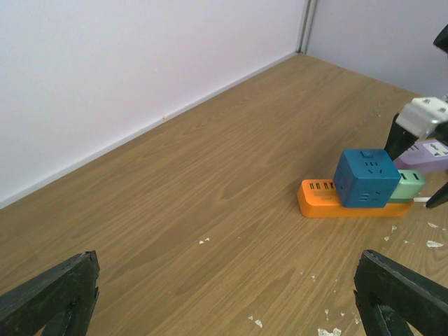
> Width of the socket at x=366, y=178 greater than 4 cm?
yes
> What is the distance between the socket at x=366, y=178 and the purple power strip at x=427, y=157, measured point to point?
20.6 cm
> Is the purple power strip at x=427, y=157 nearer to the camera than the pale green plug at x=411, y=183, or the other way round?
the pale green plug
